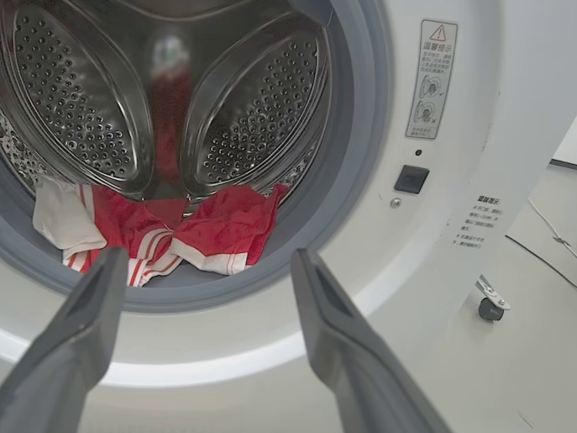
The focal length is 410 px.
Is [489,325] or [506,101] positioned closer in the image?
[506,101]

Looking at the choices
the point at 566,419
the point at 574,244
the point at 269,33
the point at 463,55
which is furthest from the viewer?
the point at 574,244

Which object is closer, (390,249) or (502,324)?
(390,249)

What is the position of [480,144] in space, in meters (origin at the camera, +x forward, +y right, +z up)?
(0.311, 0.132, 0.050)

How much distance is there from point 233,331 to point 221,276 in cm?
6.0

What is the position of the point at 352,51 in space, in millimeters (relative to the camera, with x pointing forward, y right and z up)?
(271, 39, 105)

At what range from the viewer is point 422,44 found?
0.922 ft

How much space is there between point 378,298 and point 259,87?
1.185ft

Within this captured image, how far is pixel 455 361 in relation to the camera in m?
0.941

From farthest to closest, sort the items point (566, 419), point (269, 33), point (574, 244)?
point (574, 244)
point (566, 419)
point (269, 33)

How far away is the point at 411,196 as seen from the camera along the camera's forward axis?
338 mm

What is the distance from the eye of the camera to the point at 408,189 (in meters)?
0.335

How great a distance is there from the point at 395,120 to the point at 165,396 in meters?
0.330

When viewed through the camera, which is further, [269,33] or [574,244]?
[574,244]

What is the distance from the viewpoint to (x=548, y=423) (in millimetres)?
860

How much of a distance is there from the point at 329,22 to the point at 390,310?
9.63 inches

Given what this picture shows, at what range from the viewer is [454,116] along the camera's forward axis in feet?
1.014

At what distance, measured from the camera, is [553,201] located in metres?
2.257

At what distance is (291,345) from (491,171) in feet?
0.717

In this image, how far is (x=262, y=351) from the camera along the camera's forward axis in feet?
1.266

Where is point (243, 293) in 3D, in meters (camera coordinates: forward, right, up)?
(0.361, -0.040, -0.068)

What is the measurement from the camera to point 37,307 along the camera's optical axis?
318mm

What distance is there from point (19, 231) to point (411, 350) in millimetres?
366
